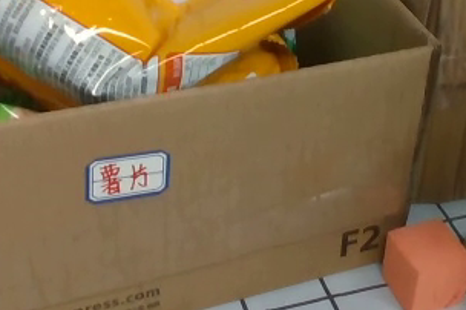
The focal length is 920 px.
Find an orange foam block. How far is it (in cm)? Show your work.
Location: (425, 263)
Edges: (415, 225), (440, 309)
Size in the image = √((440 - 415)² + (309 - 225)²) = 88 px
True size ≈ 4.9 cm
Distance = focal length × true size / size in the image = 920 × 4.9 / 88 = 51.2 cm
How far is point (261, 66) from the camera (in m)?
0.44
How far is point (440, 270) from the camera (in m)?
0.51
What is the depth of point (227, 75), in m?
0.43
